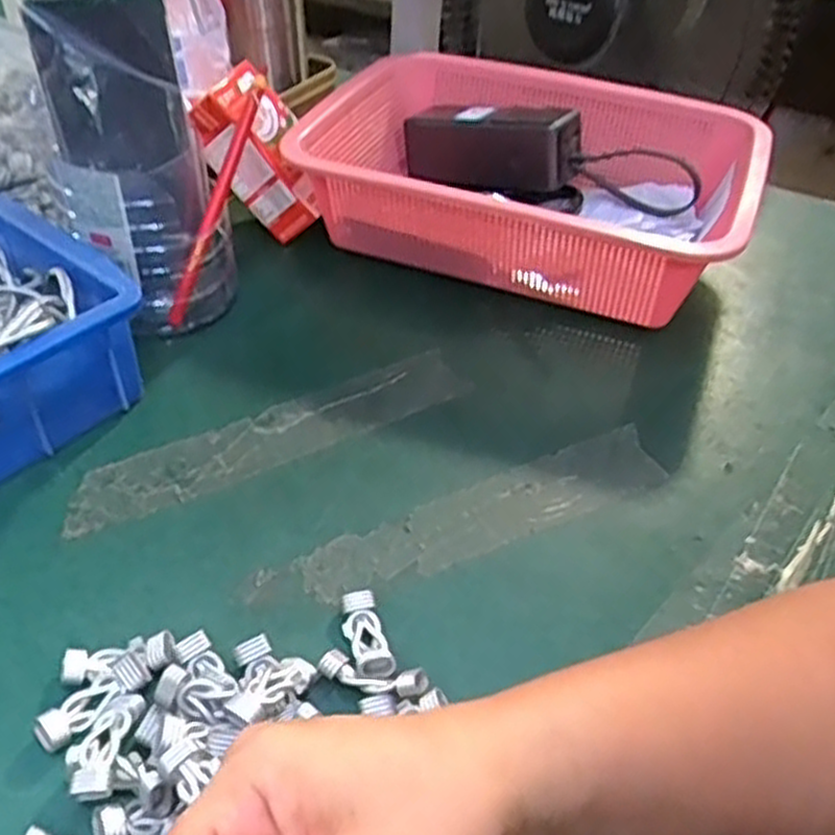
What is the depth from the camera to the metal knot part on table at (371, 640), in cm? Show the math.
Opposite edges: (351, 592), (380, 679)
Real size across the line of sight ~ 4.0 cm
Size in the image = sqrt((380 - 351)**2 + (679 - 592)**2) = 92 px
Focal length ~ 830 px
Distance = focal length * real size / size in the image = 830 * 4.0 / 92 = 36.1 cm
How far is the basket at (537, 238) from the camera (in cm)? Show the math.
Opposite edges: (286, 133), (751, 239)
Real size across the line of sight ~ 34.4 cm
Size in the image = sqrt((751 - 286)**2 + (239 - 133)**2) = 477 px
Distance = focal length * real size / size in the image = 830 * 34.4 / 477 = 59.9 cm
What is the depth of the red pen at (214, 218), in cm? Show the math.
Opposite edges: (262, 77), (171, 328)
Real size across the line of sight ~ 16.2 cm
Size in the image = sqrt((262 - 171)**2 + (328 - 77)**2) = 267 px
Distance = focal length * real size / size in the image = 830 * 16.2 / 267 = 50.4 cm
